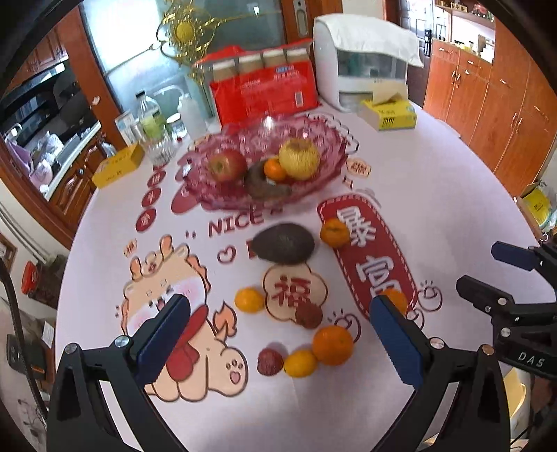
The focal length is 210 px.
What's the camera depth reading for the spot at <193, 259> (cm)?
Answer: About 30.9cm from the camera.
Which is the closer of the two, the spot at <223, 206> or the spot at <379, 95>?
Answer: It's the spot at <223, 206>.
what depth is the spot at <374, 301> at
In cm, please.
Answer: 10.4cm from the camera.
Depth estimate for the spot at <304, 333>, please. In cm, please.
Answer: 23.2cm from the camera.
